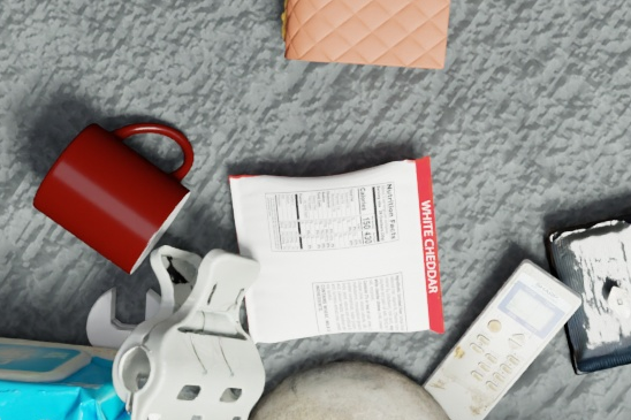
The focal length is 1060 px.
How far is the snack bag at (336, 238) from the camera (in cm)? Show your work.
Edge pixels: (241, 254), (437, 235)
Actual span ≈ 14.2 cm
Span in the image = √((437 - 241)² + (254 - 235)²) = 197 px
Depth = focal length · actual span / span in the image = 1060 · 14.2 / 197 = 76.4 cm
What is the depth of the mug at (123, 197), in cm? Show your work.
Edge pixels: (167, 124), (83, 242)
Actual span ≈ 10.2 cm
Span in the image = √((167 - 83)² + (242 - 124)²) = 145 px
Depth = focal length · actual span / span in the image = 1060 · 10.2 / 145 = 74.6 cm
